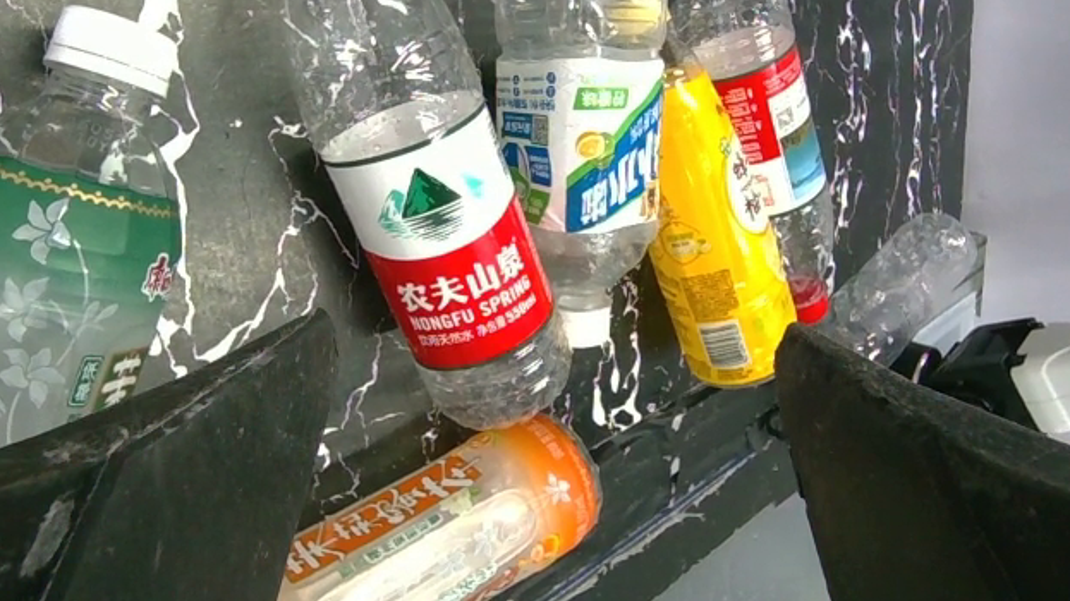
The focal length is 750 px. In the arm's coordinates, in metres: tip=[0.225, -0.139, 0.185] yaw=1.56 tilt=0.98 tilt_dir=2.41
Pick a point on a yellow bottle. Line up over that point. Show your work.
Yellow bottle: pixel (711, 253)
Spot straight below the gripper: (232, 213)
Error right in the picture ≈ 0.213 m
Error up in the picture ≈ -0.041 m
Picture right, in the arm's axes = (cos(yaw), sin(yaw)) = (cos(1.56), sin(1.56)) = (0.011, 1.000)
Picture up, in the arm's axes = (-sin(yaw), cos(yaw)) = (-1.000, 0.011)
Move = error right · picture right + error up · picture up = 0.213 · (0.011, 1.000) + (-0.041) · (-1.000, 0.011) = (0.043, 0.213) m
Goal = tip + move = (0.225, -0.139) + (0.043, 0.213) = (0.268, 0.074) m
Distance to move = √(0.043² + 0.213²) = 0.217 m
Lined up before the move (within 0.02 m)? 0.217 ≥ 0.02, so no
